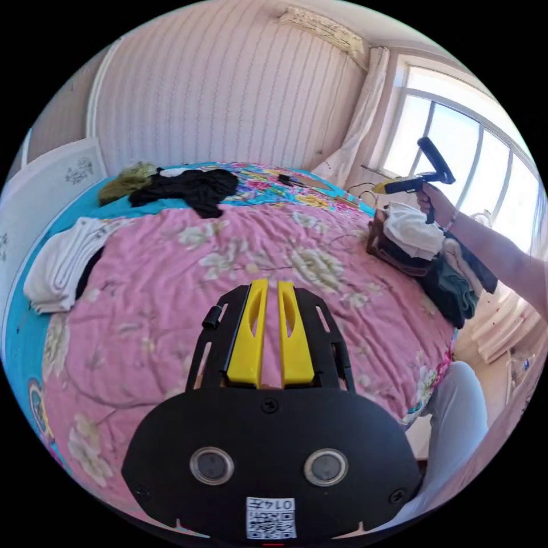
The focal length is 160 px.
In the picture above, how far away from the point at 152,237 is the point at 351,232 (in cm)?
88.4

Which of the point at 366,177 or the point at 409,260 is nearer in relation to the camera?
the point at 409,260

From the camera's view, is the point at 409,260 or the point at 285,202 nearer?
the point at 409,260

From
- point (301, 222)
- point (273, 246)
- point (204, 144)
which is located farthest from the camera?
point (204, 144)

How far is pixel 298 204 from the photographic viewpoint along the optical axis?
89.4 cm

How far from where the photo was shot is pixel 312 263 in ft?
1.760

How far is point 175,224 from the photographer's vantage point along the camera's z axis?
508 millimetres

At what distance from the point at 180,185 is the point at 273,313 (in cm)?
92.1

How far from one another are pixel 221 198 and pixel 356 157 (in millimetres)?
2225

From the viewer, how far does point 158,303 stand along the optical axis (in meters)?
0.307

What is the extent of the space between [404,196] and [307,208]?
1568 millimetres

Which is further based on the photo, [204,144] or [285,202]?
[204,144]

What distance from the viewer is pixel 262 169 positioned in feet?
4.812

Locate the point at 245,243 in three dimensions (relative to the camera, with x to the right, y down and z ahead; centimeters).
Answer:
(-10.4, -11.9, 52.4)

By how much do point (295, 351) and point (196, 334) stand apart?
0.924ft

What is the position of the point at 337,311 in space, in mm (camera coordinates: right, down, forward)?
(162, 86, 408)

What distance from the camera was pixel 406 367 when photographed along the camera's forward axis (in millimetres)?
306

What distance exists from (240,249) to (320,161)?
2.310 m

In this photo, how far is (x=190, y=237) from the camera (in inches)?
18.93

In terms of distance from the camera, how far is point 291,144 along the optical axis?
1654 mm

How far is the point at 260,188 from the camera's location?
3.304 feet

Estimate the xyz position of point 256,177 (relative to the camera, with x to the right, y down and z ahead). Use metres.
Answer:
(-0.167, -0.840, 1.178)

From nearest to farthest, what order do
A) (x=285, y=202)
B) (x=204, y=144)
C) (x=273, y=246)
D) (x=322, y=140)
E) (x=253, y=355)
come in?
(x=253, y=355) → (x=273, y=246) → (x=285, y=202) → (x=204, y=144) → (x=322, y=140)
